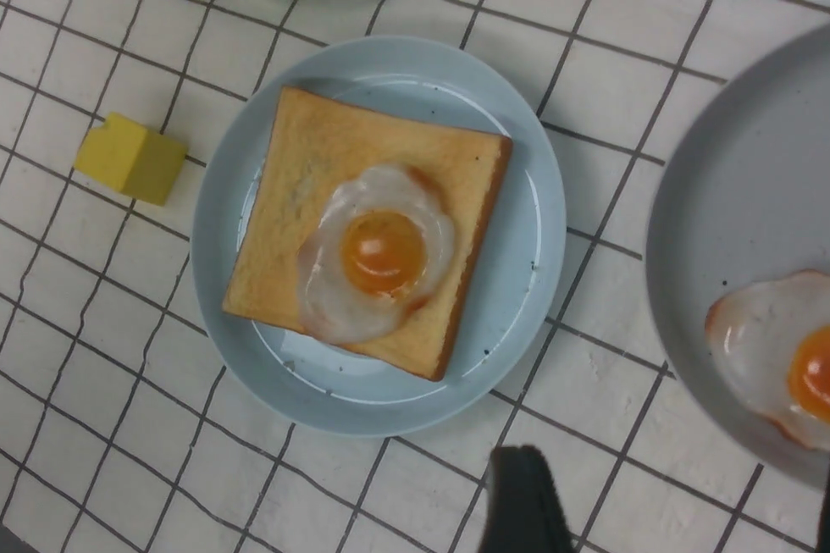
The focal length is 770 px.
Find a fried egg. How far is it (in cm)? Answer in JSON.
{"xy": [374, 255], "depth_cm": 34.4}
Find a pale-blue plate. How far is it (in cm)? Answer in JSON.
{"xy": [408, 77], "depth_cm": 37.1}
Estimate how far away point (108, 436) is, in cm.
42.1
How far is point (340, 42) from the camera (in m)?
0.369
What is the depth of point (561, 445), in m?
0.334
